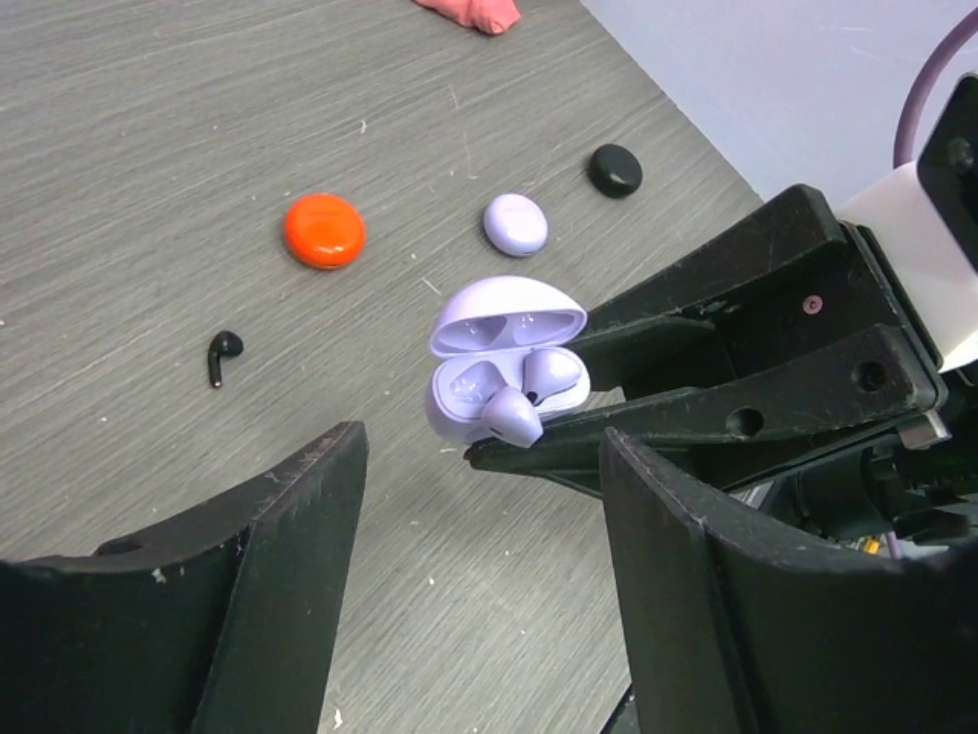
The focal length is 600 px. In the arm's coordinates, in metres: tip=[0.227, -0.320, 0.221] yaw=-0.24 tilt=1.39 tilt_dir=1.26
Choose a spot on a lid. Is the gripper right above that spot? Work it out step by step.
Lid: at (505, 312)
Spot straight below the gripper: (337, 566)
Offset right in the image ≈ 0.004 m
Offset up in the image ≈ 0.034 m
Image right, in the arm's axes = (cos(yaw), sin(yaw)) = (cos(-0.24), sin(-0.24)) = (0.971, -0.238)
Image up, in the arm's axes = (-sin(yaw), cos(yaw)) = (0.238, 0.971)
Move = offset right × image right + offset up × image up = 0.004 × (0.971, -0.238) + 0.034 × (0.238, 0.971) = (0.012, 0.032) m
Target = tip + move = (0.227, -0.320) + (0.012, 0.032) = (0.239, -0.288) m
Distance to move = √(0.012² + 0.032²) = 0.034 m
Lined up (within 0.02 m)? 0.034 ≥ 0.02, so no
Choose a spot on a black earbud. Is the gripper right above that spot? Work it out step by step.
Black earbud: at (225, 344)
Spot straight below the gripper: (337, 566)
Offset right in the image ≈ -0.077 m
Offset up in the image ≈ 0.109 m
Image right, in the arm's axes = (cos(yaw), sin(yaw)) = (cos(-0.24), sin(-0.24)) = (0.971, -0.238)
Image up, in the arm's axes = (-sin(yaw), cos(yaw)) = (0.238, 0.971)
Move = offset right × image right + offset up × image up = -0.077 × (0.971, -0.238) + 0.109 × (0.238, 0.971) = (-0.049, 0.124) m
Target = tip + move = (0.227, -0.320) + (-0.049, 0.124) = (0.178, -0.196) m
Distance to move = √((-0.049)² + 0.124²) = 0.133 m
Lined up (within 0.02 m)? 0.133 ≥ 0.02, so no
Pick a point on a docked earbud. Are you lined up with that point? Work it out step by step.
Docked earbud: at (552, 370)
Spot straight below the gripper: (337, 566)
Offset right in the image ≈ 0.021 m
Offset up in the image ≈ 0.024 m
Image right, in the arm's axes = (cos(yaw), sin(yaw)) = (cos(-0.24), sin(-0.24)) = (0.971, -0.238)
Image up, in the arm's axes = (-sin(yaw), cos(yaw)) = (0.238, 0.971)
Move = offset right × image right + offset up × image up = 0.021 × (0.971, -0.238) + 0.024 × (0.238, 0.971) = (0.026, 0.018) m
Target = tip + move = (0.227, -0.320) + (0.026, 0.018) = (0.253, -0.302) m
Distance to move = √(0.026² + 0.018²) = 0.032 m
Lined up (within 0.02 m)? 0.032 ≥ 0.02, so no
